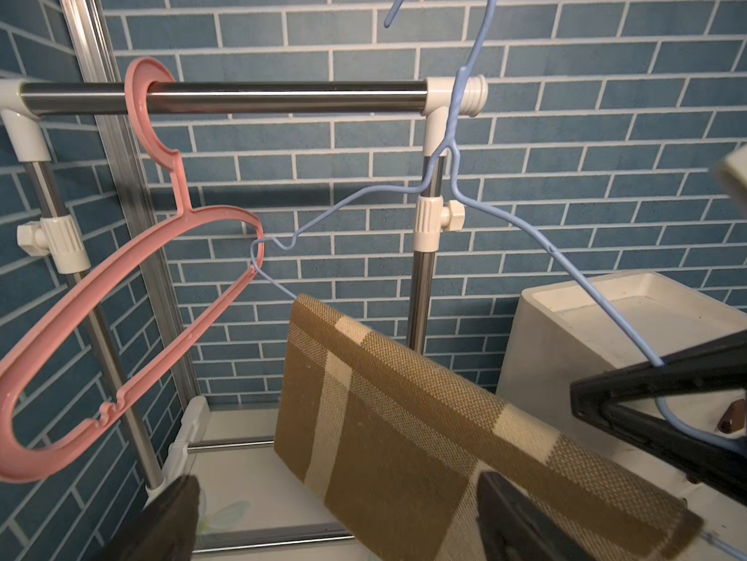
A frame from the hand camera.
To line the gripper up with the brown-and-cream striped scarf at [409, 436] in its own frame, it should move 5.3 cm right and 10.0 cm down.
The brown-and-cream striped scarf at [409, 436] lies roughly 15.2 cm from the fingertips.
